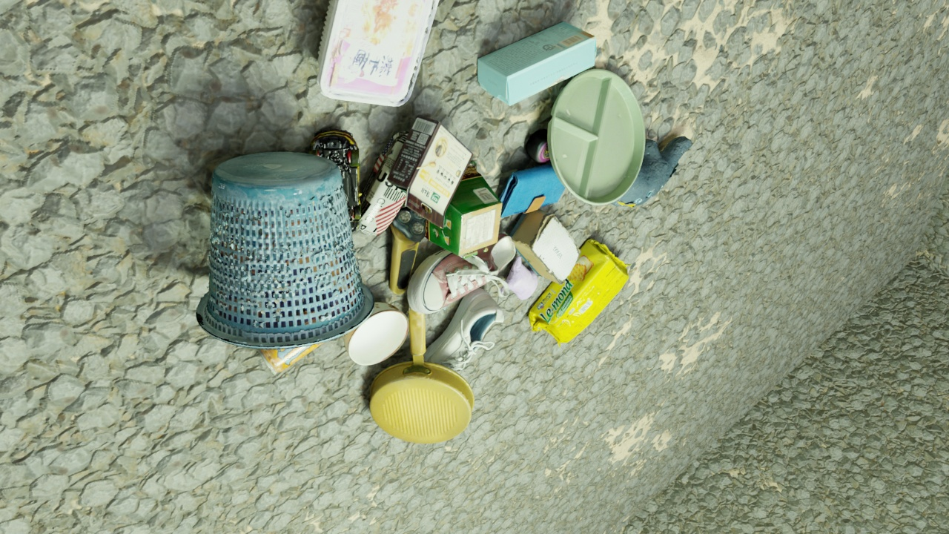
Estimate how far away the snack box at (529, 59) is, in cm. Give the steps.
Opposite edges: (481, 87), (595, 37)
Actual size across the line of sight ≈ 18.6 cm
Size in pixels = √((595 - 481)² + (87 - 37)²) = 124 px
Focal length ≈ 680 px
Distance = focal length × actual size / size in pixels = 680 × 18.6 / 124 = 102.0 cm
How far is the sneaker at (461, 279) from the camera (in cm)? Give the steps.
Opposite edges: (406, 294), (516, 250)
Actual size across the line of sight ≈ 20.1 cm
Size in pixels = √((516 - 406)² + (294 - 250)²) = 118 px
Distance = focal length × actual size / size in pixels = 680 × 20.1 / 118 = 115.8 cm
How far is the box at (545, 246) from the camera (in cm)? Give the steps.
Opposite edges: (520, 217), (569, 273)
Actual size across the line of sight ≈ 14.1 cm
Size in pixels = √((569 - 520)² + (273 - 217)²) = 74 px
Distance = focal length × actual size / size in pixels = 680 × 14.1 / 74 = 129.6 cm
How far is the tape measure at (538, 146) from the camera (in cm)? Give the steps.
Opposite edges: (539, 128), (539, 164)
Actual size across the line of sight ≈ 6.1 cm
Size in pixels = 164 - 128 = 36 px
Distance = focal length × actual size / size in pixels = 680 × 6.1 / 36 = 115.2 cm
